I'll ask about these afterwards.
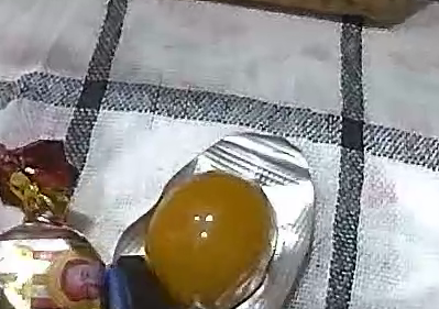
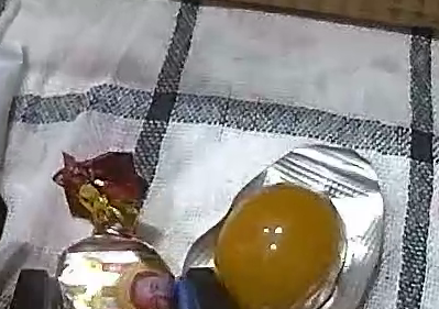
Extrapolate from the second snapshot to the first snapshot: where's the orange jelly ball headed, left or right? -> left
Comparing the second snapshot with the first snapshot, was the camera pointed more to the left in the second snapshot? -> yes
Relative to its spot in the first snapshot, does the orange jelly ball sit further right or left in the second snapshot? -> right
